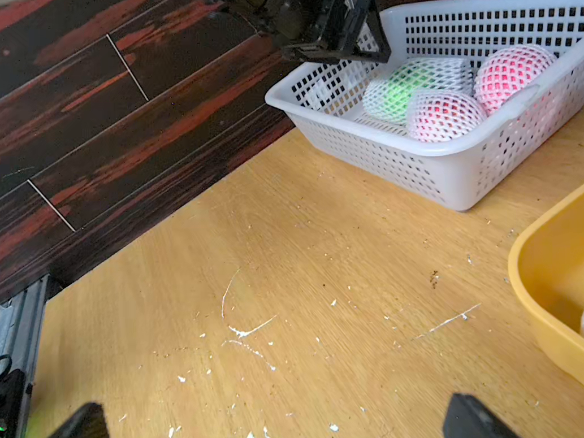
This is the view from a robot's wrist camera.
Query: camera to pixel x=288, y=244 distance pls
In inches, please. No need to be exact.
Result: roughly 18 inches
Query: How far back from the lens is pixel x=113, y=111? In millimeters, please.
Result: roughly 621 millimeters
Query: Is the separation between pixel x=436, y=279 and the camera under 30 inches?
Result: yes
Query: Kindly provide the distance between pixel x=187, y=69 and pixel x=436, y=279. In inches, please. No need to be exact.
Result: roughly 21 inches
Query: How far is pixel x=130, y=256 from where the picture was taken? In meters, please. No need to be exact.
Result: roughly 0.60 meters
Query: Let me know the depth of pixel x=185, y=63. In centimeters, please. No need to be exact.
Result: roughly 64 centimeters
